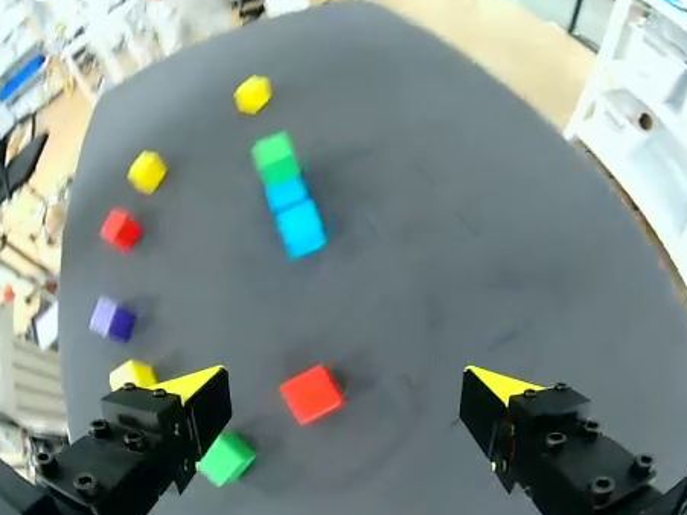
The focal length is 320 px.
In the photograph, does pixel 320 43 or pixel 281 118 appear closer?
pixel 281 118

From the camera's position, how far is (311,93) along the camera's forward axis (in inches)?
15.43

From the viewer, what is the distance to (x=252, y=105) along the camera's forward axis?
1.237ft

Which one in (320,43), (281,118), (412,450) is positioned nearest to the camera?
(412,450)

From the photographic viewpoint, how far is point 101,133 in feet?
1.383

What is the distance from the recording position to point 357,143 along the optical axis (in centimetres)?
33.7

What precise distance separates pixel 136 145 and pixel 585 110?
66.27 inches

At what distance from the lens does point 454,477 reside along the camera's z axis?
0.184 metres

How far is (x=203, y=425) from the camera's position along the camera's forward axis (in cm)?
8.2

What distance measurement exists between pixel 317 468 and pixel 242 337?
0.388 ft

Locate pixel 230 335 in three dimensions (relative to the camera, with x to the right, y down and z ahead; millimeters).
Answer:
(-93, 64, 248)

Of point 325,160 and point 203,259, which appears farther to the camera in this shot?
point 325,160

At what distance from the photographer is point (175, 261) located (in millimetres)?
286

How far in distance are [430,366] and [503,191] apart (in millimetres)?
192

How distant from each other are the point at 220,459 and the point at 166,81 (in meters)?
0.602

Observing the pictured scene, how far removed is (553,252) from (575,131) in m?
1.474

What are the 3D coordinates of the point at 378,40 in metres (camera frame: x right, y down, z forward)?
(0.056, -0.376, 0.463)

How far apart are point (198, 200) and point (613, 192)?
0.488 metres

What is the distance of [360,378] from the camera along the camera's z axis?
22.6 centimetres

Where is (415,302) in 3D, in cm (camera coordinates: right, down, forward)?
(5.7, 3.6, 25.0)

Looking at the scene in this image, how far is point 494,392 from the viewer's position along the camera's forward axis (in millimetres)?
80

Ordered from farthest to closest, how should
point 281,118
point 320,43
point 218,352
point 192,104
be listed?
1. point 320,43
2. point 192,104
3. point 281,118
4. point 218,352

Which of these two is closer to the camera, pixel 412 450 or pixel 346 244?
pixel 412 450
